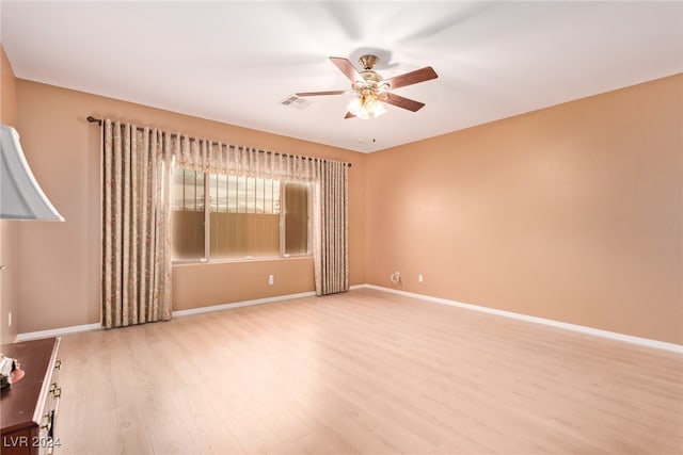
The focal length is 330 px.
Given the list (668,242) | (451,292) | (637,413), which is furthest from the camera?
(451,292)

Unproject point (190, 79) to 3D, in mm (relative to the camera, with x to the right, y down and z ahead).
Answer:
(-1584, -1556, 3445)

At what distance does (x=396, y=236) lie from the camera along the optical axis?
616cm

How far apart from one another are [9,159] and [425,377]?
281 cm

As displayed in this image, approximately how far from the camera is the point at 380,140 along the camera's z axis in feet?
18.9

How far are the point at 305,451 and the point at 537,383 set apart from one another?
193 cm

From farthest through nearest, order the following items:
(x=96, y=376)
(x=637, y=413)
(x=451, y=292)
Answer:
1. (x=451, y=292)
2. (x=96, y=376)
3. (x=637, y=413)

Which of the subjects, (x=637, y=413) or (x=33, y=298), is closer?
(x=637, y=413)

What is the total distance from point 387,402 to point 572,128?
3.84 m

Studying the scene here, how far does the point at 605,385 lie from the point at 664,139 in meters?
2.60

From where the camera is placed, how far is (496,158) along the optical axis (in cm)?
471

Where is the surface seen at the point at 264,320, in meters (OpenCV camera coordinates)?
(-1.02, 1.23, 4.35)

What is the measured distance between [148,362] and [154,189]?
86.9 inches

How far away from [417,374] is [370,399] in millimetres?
587

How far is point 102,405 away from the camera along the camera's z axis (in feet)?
7.40

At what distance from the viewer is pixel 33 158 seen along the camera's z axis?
3533 millimetres

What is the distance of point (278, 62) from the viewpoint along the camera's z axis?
3.07 metres

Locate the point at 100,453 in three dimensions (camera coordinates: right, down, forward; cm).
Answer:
(-131, 123, 179)

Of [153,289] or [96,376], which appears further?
[153,289]

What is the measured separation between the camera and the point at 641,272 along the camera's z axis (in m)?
3.51

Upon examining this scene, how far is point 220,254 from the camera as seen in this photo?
499cm

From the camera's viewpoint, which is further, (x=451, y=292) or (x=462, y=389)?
(x=451, y=292)

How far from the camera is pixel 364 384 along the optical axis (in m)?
2.59
